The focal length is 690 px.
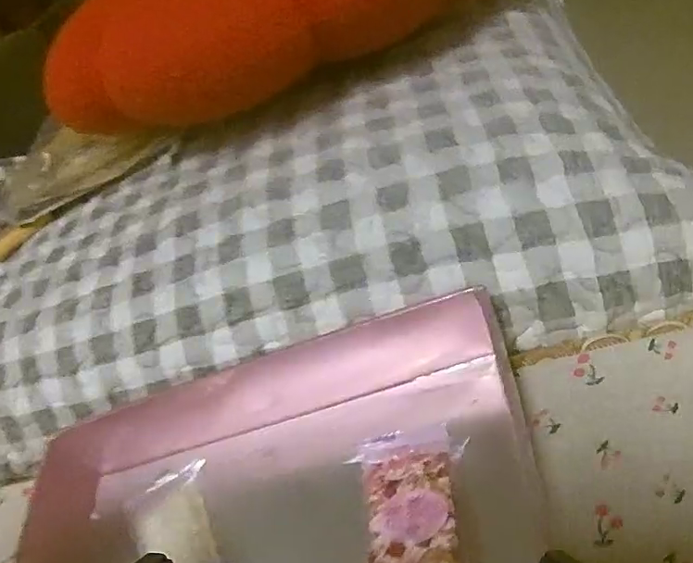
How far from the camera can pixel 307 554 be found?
285 millimetres

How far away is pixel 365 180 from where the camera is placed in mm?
356

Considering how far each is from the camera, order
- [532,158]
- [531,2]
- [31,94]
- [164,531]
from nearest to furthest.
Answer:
[164,531], [532,158], [531,2], [31,94]

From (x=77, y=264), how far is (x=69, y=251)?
0.028 metres

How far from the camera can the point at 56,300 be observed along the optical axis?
0.414 m

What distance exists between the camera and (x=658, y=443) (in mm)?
257

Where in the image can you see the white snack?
(190, 554)

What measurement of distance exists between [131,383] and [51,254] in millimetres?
154

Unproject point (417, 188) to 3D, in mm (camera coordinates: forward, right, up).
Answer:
(339, 35, 46)

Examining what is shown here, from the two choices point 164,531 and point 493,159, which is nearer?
point 164,531

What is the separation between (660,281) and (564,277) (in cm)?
4.6

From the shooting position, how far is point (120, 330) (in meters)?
0.378

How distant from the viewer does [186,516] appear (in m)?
0.305

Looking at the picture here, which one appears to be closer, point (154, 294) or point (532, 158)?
point (532, 158)

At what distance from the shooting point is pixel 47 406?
39.0cm

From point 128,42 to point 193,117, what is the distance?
6.6 centimetres

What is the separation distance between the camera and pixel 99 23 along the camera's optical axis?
0.425m

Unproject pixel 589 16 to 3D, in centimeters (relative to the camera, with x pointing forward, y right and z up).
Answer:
(132.6, 50.2, 57.7)
